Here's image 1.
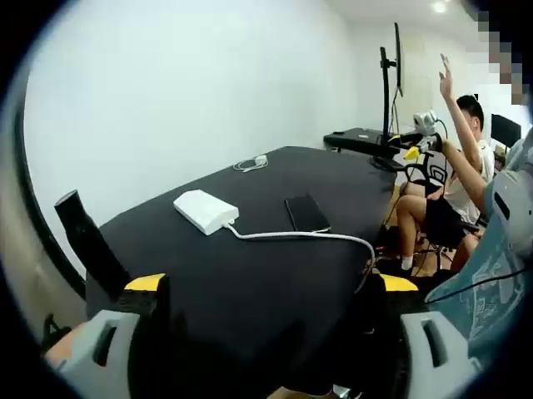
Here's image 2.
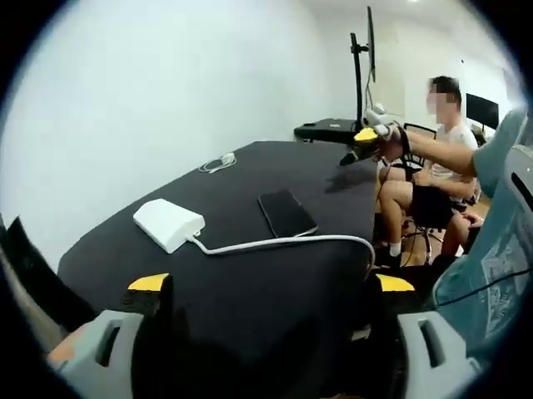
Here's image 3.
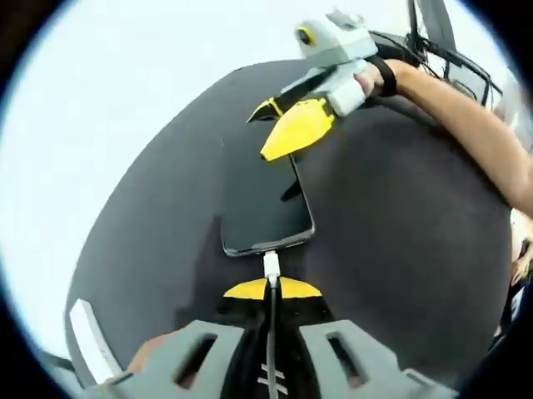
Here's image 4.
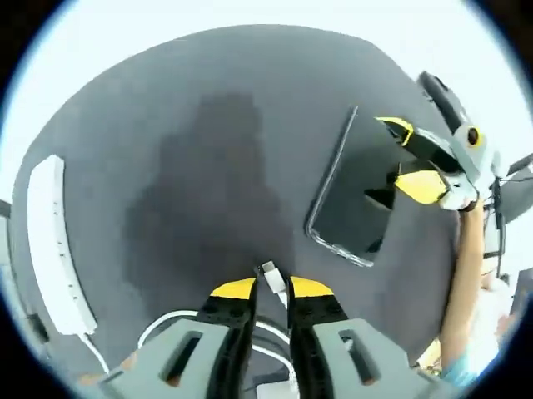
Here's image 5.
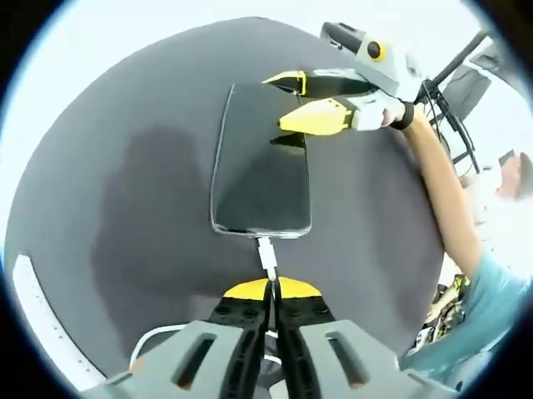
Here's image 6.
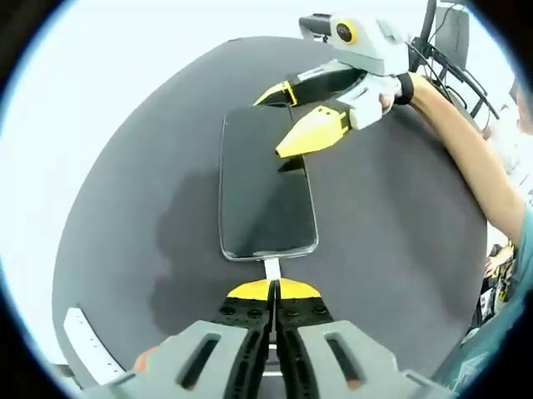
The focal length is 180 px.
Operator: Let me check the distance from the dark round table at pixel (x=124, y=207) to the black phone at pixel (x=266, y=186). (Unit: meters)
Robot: 0.180 m
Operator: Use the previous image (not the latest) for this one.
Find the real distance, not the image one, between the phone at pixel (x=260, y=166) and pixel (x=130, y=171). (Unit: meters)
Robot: 0.120 m
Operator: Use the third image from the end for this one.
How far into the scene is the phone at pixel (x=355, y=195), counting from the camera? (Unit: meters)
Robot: 0.145 m
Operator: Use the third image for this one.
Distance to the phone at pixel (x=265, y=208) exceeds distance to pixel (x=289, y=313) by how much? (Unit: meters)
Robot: 0.074 m
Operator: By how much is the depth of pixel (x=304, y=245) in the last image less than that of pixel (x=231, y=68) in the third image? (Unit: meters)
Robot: 0.323 m
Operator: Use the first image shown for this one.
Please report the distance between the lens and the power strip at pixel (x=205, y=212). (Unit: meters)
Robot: 0.405 m
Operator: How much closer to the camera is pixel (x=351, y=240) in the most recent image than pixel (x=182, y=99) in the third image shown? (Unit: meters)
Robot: 0.240 m
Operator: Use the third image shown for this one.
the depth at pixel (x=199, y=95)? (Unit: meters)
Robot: 0.405 m
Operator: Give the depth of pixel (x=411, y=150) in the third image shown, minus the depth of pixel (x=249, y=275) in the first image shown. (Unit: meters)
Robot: -0.138 m
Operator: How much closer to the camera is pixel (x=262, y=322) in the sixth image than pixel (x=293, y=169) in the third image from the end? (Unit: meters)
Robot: 0.082 m
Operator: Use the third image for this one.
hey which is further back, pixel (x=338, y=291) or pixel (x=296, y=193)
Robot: Pixel (x=296, y=193)
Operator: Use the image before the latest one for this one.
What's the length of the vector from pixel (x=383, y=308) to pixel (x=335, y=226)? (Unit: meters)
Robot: 0.116 m
